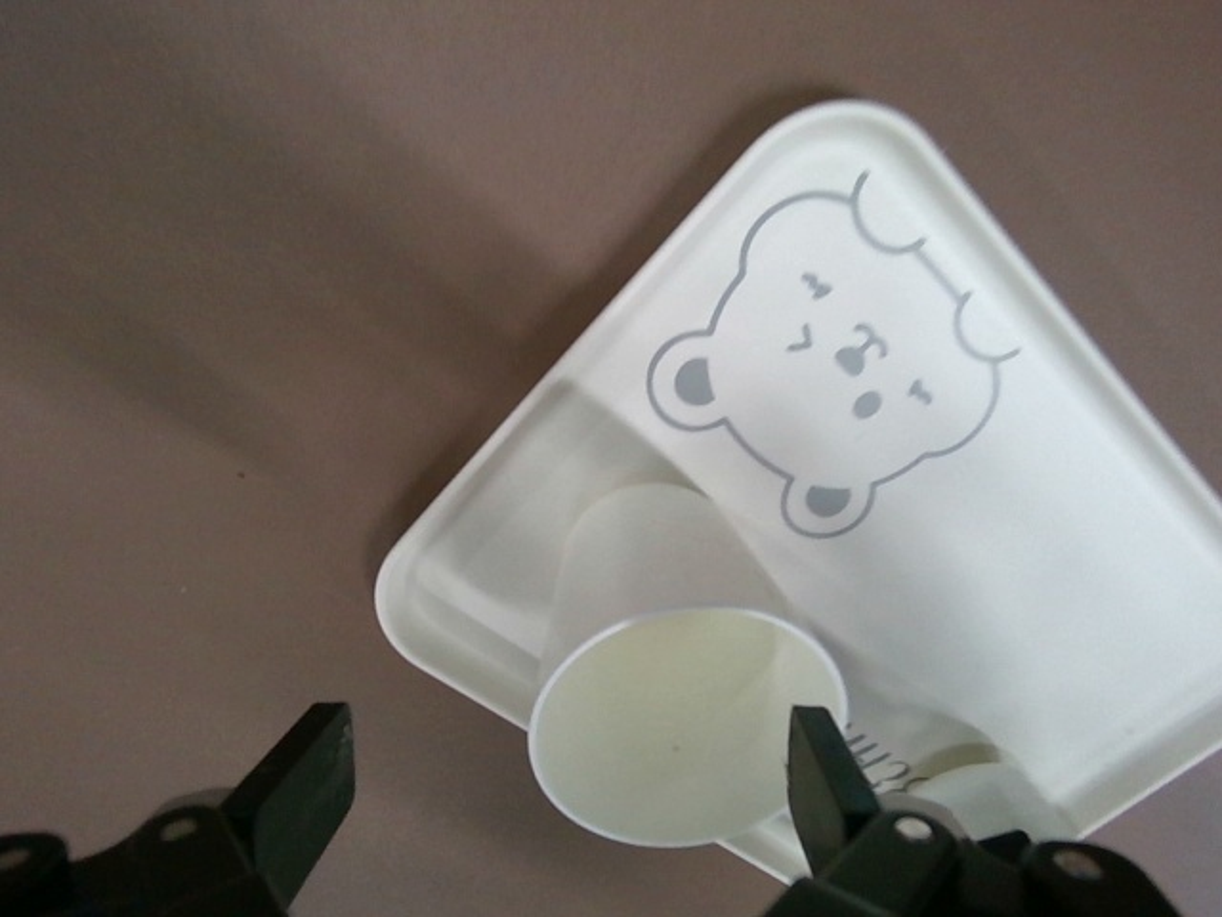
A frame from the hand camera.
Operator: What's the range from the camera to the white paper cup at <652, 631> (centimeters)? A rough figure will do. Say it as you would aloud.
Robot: twenty-four centimetres
